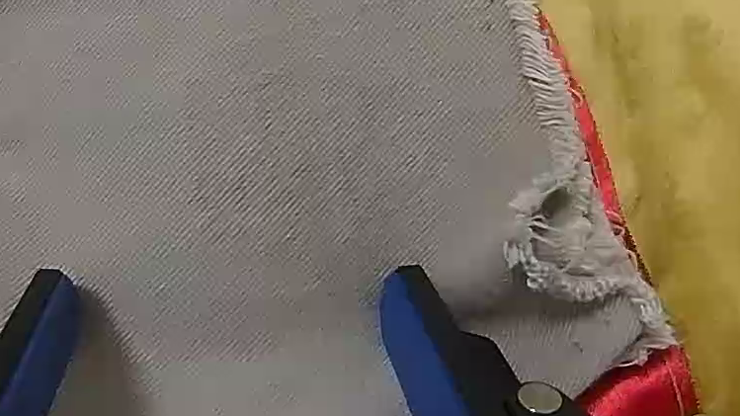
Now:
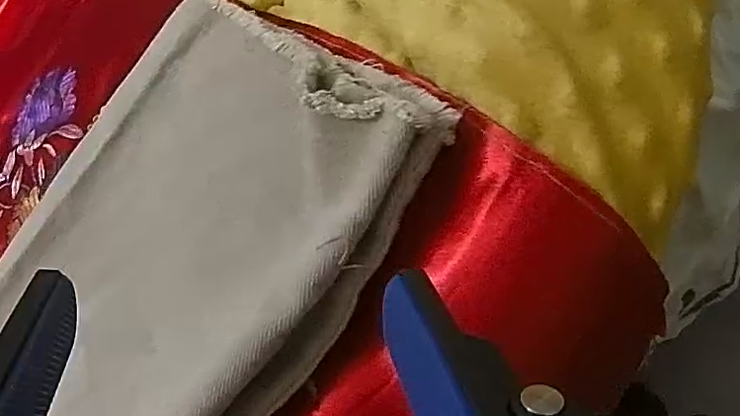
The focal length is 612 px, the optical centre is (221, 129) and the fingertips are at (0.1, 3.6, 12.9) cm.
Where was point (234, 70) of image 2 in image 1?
[438, 18]
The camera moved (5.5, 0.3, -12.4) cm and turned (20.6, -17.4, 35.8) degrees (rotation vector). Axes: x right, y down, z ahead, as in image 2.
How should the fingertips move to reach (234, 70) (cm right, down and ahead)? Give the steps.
In image 1: (438, 18)
Lens distortion: small
Corrected for the turn = (438, 18) rotated by (-20.6, 17.4, -35.8) degrees = (598, 48)
Shift in x = 598 - 234 = 364 px
Pixels from centre = 598 - 221 = 377 px
Depth = (focal length * move right - pixels from centre * move ahead) / shift = (612 * 5.5 - 377 * (-12.4)) / 364 = (3366 - (-4674.8)) / 364 = 8040.8 / 364 = 22.1 cm
Right of the camera = (x - centre x) * depth / focal length = (234 - 221) * 22.1 / 612 = 0.5 cm
Down from the camera = (y - centre y) * depth / focal length = (70 - 129) * 22.1 / 612 = -2.1 cm
Offset = (right, down, depth) - fingertips = (0.5, -2.1, 22.1) - (0.1, 3.6, 12.9) = (0.4, -5.7, 9.2) cm
Between the fingers? no
